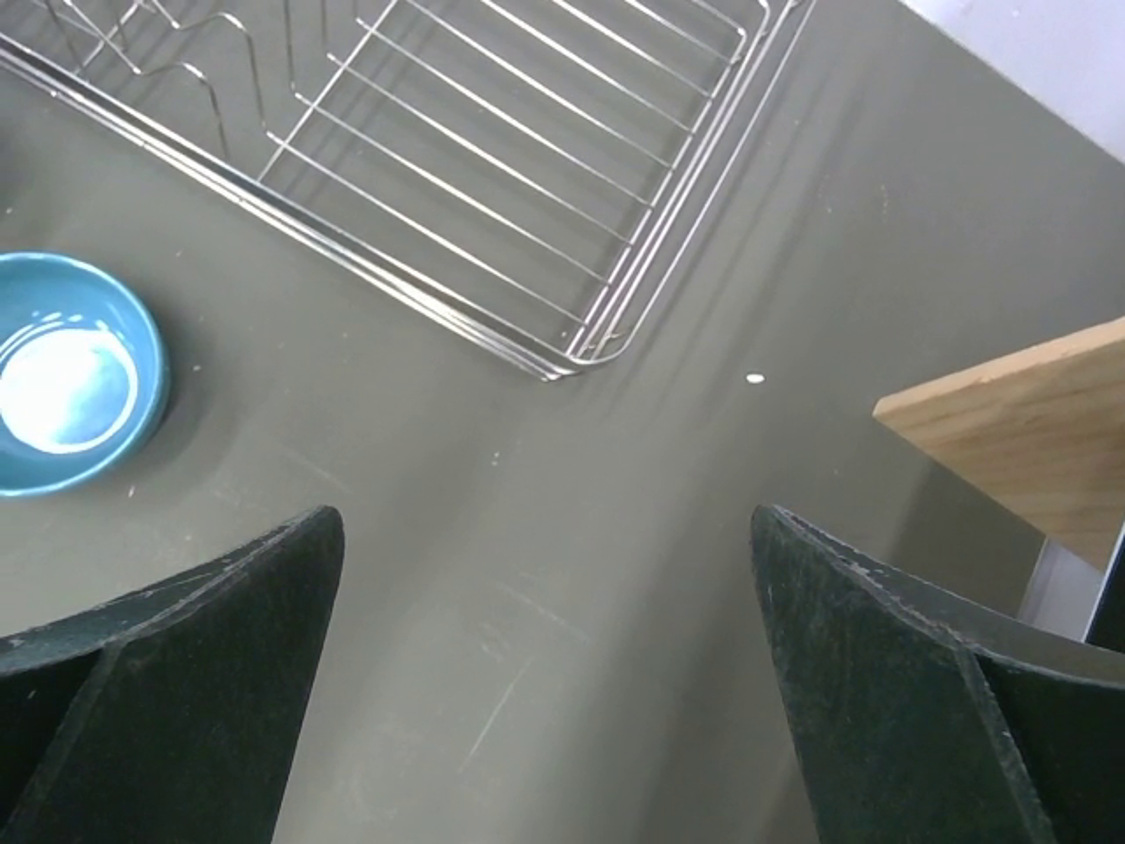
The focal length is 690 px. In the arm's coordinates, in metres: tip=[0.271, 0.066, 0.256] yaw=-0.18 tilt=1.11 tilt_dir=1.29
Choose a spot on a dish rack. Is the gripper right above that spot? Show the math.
Dish rack: pixel (514, 162)
Spot straight below the gripper: (458, 558)
Offset right in the picture ≈ 0.024 m
Offset up in the picture ≈ 0.241 m
Picture right, in the arm's axes = (cos(yaw), sin(yaw)) = (cos(-0.18), sin(-0.18)) = (0.984, -0.179)
Picture up, in the arm's axes = (-sin(yaw), cos(yaw)) = (0.179, 0.984)
Move = offset right * picture right + offset up * picture up = 0.024 * (0.984, -0.179) + 0.241 * (0.179, 0.984) = (0.067, 0.233) m
Goal = tip + move = (0.271, 0.066) + (0.067, 0.233) = (0.338, 0.299) m
Distance to move = sqrt(0.067^2 + 0.233^2) = 0.242 m
Lined up (within 0.02 m)? 0.242 >= 0.02, so no
